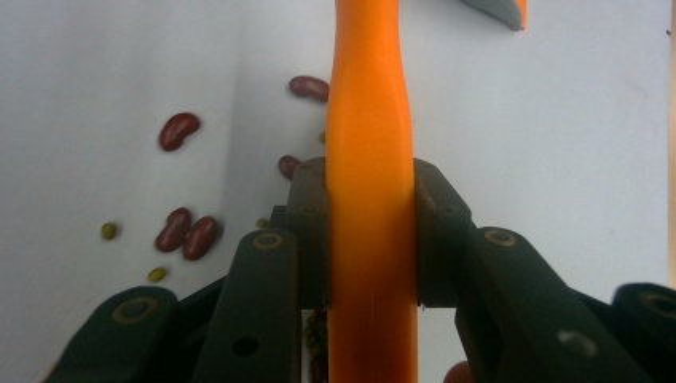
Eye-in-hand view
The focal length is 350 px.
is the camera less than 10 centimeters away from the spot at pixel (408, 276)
yep
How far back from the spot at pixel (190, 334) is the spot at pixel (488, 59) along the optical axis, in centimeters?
about 11.8 centimeters
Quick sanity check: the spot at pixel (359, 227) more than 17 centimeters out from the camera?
nope
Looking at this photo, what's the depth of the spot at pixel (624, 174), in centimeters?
about 23.6 centimeters
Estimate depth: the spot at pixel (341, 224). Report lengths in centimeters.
about 7.1 centimeters
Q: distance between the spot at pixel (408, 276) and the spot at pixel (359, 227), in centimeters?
about 1.5 centimeters
